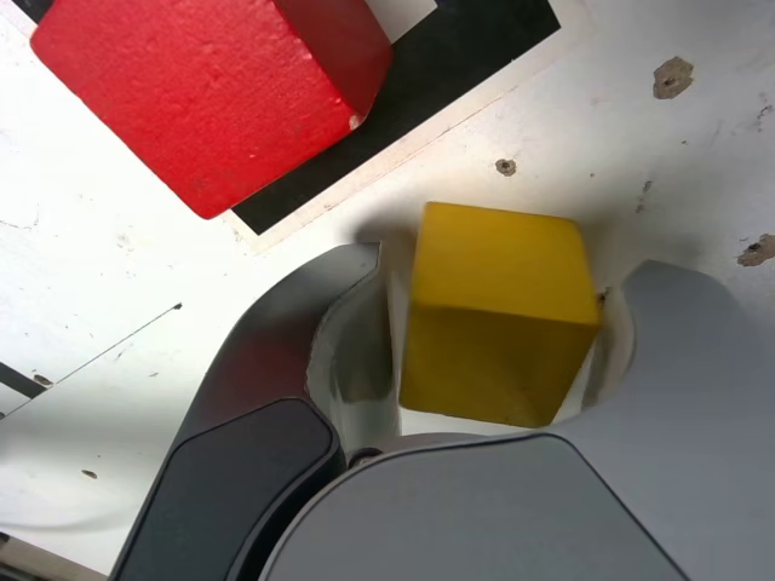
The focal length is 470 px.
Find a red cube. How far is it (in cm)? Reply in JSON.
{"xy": [224, 91], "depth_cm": 7.5}
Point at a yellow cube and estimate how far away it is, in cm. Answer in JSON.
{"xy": [504, 314], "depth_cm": 9.7}
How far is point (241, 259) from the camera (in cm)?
15.4
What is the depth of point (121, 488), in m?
0.307
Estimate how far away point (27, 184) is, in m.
0.147
